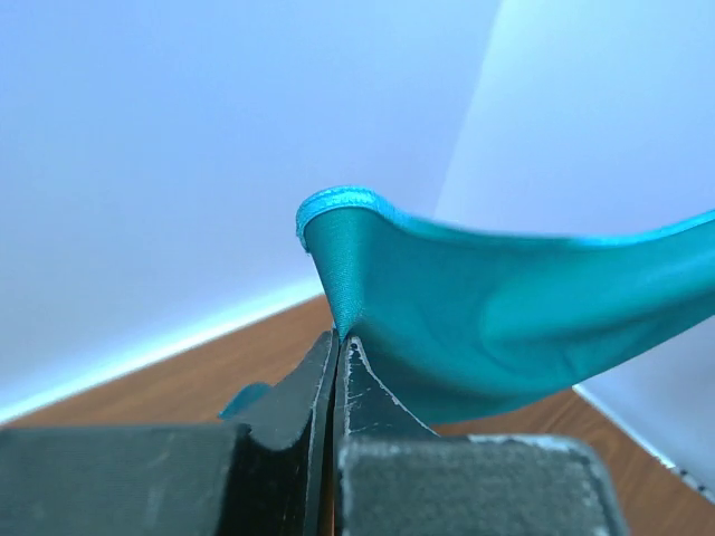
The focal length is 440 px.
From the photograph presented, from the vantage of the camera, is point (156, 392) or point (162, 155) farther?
point (156, 392)

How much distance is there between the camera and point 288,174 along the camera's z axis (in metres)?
0.673

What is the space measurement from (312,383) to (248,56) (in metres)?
0.527

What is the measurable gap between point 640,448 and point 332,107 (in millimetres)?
745

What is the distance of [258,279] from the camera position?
77.6 centimetres

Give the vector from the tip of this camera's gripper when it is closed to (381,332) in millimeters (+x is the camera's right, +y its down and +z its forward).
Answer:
(14, -2, 11)

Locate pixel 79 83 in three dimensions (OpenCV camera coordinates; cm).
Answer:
(-28.4, -18.8, 42.9)

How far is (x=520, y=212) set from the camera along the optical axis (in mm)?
857

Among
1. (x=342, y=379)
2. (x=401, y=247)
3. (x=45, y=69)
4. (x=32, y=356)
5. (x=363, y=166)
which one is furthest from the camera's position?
(x=363, y=166)

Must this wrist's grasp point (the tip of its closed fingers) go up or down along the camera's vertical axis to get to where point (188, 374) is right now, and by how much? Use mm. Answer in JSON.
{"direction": "down", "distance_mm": 133}

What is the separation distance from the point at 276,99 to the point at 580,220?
1.807ft

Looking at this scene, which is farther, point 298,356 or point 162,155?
point 298,356

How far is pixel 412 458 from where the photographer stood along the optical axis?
3.2cm

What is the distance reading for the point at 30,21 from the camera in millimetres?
380

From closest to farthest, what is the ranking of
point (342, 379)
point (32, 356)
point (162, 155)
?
1. point (342, 379)
2. point (162, 155)
3. point (32, 356)

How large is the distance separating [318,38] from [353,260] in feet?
1.681

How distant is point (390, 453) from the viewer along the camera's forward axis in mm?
32

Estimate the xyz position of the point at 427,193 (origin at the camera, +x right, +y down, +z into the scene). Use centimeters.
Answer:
(13.7, -17.0, 95.3)

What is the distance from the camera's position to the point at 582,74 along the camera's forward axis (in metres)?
0.689

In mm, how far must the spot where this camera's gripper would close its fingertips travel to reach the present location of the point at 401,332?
30

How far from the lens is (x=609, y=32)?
0.643 meters

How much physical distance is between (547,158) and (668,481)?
567 mm

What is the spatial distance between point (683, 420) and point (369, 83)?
761 millimetres

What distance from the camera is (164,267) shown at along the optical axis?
629 millimetres

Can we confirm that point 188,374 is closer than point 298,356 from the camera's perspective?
Yes

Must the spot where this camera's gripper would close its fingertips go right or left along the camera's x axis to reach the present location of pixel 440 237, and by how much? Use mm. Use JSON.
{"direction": "right", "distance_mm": 38}

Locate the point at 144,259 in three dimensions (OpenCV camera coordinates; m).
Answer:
(-0.305, -0.017, 0.599)
